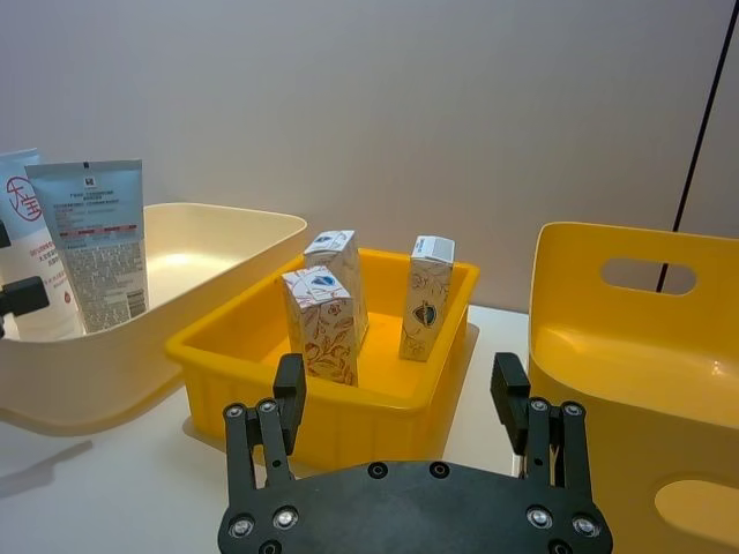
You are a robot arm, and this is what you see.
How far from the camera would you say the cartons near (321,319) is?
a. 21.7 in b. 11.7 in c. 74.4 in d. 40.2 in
b. 11.7 in
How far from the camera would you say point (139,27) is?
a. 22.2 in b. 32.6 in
a. 22.2 in
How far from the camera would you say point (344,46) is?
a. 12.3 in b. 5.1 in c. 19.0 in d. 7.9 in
c. 19.0 in
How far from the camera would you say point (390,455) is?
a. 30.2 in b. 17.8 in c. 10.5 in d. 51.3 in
c. 10.5 in
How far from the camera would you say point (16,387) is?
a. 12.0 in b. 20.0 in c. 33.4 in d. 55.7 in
a. 12.0 in
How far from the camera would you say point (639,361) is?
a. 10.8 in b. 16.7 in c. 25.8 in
b. 16.7 in
